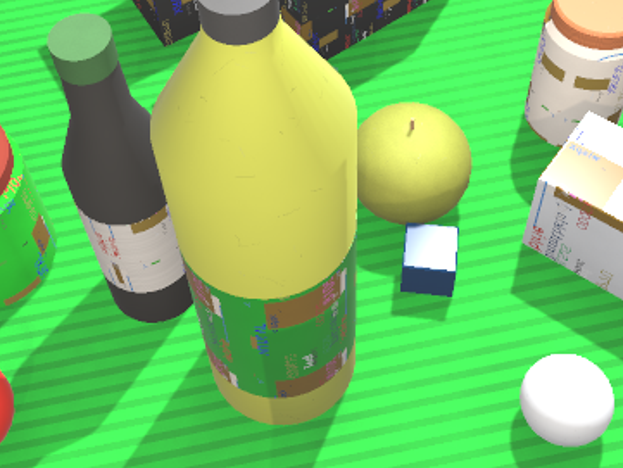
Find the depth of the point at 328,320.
50.2 cm

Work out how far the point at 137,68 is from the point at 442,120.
25.0 cm

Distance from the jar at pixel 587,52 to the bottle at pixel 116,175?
29.6 cm

